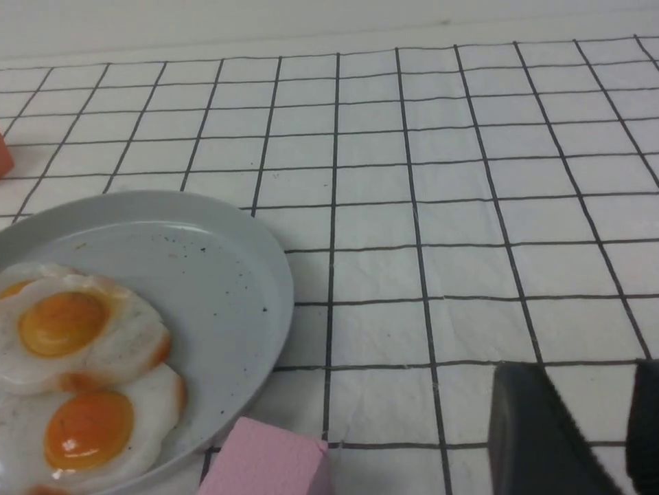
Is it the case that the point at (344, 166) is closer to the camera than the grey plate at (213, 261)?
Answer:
no
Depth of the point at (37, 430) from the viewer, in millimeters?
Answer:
261 millimeters
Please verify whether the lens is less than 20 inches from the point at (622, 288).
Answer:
yes
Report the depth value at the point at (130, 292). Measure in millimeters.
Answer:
310 millimeters
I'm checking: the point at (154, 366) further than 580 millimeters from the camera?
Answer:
no
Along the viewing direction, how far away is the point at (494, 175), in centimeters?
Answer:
38.4 centimeters
